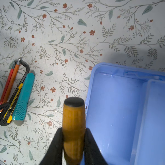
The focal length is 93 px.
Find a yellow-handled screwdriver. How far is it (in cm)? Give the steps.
Location: (73, 112)
Edges: (61, 130), (85, 131)
Span in pixels = √((85 - 61)² + (131 - 130)²) = 24 px
Physical span ≈ 2.0 cm
Distance = focal length · physical span / span in pixels = 93 · 2.0 / 24 = 7.8 cm
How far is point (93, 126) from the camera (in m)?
0.26
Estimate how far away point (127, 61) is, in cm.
25.5
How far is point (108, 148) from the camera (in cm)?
24.5
